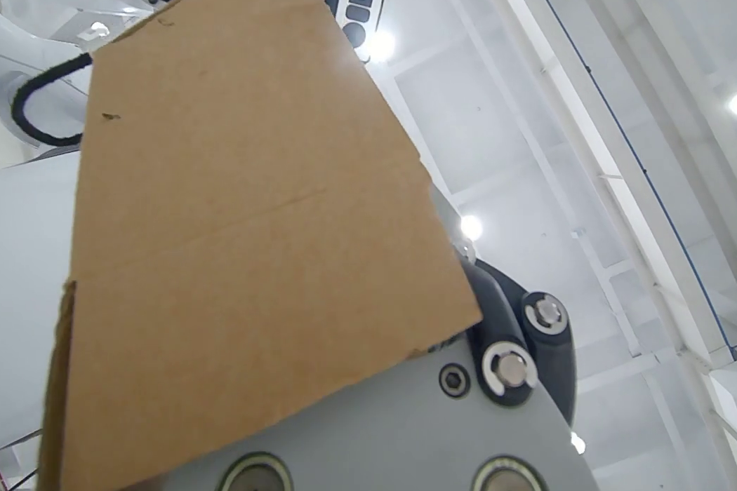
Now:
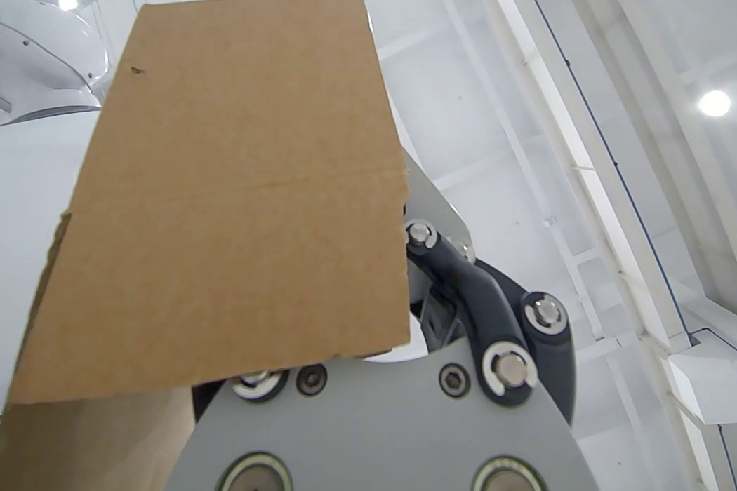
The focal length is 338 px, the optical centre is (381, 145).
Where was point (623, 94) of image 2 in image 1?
[649, 98]
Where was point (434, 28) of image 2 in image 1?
[450, 40]
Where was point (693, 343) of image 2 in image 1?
[735, 357]
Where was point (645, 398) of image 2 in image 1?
[686, 417]
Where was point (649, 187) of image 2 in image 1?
[682, 194]
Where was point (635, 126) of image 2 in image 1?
[663, 131]
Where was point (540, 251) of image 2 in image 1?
[569, 264]
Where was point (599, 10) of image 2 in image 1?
[618, 15]
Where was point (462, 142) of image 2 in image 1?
[483, 154]
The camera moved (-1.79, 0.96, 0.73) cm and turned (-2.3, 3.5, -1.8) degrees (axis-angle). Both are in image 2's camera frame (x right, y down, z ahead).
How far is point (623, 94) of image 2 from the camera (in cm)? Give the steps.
Same point in image 1: (649, 98)
Lens distortion: too large to triangulate
Estimated depth ≈ 425.7 cm
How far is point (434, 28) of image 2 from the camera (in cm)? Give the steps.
Same point in image 1: (450, 40)
Lens distortion: small
Without the rotation = (450, 40) rotated by (2.3, -3.5, 1.8) degrees = (433, 28)
Disparity in x = 433 − 434 = -1 px, too small to triangulate
Estimated depth ≈ 547.1 cm
